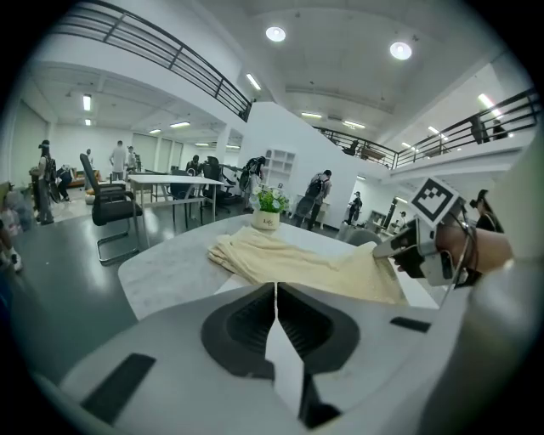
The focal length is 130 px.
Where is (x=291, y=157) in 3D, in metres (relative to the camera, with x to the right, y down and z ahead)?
(0.522, -1.859, 3.690)

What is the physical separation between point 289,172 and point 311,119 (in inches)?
240.59

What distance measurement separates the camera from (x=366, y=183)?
510.3cm

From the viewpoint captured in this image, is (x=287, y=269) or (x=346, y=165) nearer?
(x=287, y=269)

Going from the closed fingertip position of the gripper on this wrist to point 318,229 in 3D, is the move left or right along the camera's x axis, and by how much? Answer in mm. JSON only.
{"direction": "right", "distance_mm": 1193}

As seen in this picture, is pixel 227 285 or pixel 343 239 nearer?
pixel 227 285

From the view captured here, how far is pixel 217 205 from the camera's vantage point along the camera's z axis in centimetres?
288.8

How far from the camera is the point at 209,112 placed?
264.2 cm

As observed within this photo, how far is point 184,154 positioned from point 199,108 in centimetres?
415.5

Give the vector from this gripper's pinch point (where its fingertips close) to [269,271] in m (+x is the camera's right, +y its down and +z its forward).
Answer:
(-0.019, 0.068, 0.169)

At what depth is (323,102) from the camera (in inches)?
208.90

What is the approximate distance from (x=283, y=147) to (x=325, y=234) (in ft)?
9.65

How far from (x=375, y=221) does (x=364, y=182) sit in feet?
6.39

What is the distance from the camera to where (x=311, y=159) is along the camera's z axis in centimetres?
363.0

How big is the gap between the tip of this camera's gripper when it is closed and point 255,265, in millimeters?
187

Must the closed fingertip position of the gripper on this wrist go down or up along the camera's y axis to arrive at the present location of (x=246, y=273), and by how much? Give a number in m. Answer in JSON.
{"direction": "down", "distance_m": 0.063}

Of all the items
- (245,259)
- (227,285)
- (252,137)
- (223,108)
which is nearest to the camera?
(227,285)

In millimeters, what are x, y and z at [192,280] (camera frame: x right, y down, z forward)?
(-166, 127, 218)

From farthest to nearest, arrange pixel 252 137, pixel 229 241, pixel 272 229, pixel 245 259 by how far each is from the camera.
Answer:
pixel 252 137
pixel 272 229
pixel 229 241
pixel 245 259

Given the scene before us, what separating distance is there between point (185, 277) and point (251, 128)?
511.2cm

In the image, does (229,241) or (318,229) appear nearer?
(229,241)

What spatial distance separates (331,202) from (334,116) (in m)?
6.54

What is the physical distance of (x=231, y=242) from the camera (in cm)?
34.1

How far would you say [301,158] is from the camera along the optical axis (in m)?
3.71

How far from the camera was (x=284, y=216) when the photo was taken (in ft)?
12.62

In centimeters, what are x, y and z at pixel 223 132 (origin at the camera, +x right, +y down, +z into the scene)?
(-160.2, -271.9, 344.2)

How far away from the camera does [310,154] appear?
360.3cm
